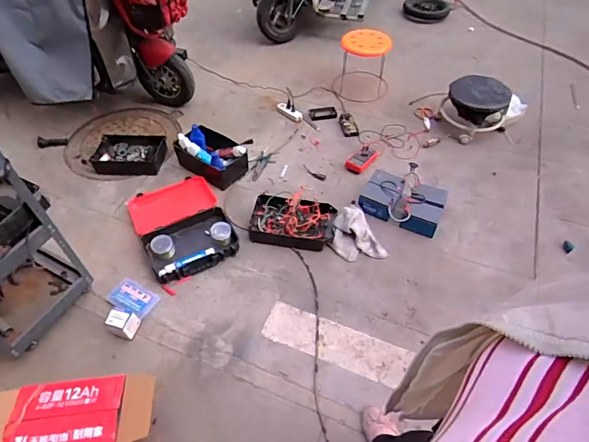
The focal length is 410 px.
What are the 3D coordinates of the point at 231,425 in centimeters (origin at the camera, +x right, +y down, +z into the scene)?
(-19.2, 62.6, 124.4)

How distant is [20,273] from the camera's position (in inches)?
57.44

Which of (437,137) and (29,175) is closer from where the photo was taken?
(29,175)

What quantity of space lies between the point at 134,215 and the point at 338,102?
1.209 meters

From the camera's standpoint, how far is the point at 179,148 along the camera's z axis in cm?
183.4

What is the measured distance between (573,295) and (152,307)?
1580 mm

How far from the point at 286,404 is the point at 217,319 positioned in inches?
15.16

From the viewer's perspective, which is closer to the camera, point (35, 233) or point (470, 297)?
point (35, 233)

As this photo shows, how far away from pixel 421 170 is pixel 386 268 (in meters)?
0.553

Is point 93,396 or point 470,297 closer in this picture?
point 93,396

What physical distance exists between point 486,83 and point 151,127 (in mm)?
1743

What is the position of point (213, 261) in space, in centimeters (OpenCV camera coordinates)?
(-31.3, 15.6, 156.8)

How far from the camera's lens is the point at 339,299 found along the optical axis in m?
1.523

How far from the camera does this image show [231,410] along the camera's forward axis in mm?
1272

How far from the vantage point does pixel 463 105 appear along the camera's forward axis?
2041 millimetres

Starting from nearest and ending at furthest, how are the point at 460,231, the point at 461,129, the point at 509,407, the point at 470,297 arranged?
the point at 509,407, the point at 470,297, the point at 460,231, the point at 461,129

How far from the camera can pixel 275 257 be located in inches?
64.05

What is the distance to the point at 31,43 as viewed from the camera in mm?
1702

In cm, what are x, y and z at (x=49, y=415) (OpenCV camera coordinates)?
(-68.2, 54.1, 113.1)

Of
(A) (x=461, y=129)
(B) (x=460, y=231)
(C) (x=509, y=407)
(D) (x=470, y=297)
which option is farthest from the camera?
(A) (x=461, y=129)

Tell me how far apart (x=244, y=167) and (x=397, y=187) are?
2.273 ft

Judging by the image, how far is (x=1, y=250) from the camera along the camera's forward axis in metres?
1.136

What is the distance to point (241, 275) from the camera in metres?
1.575
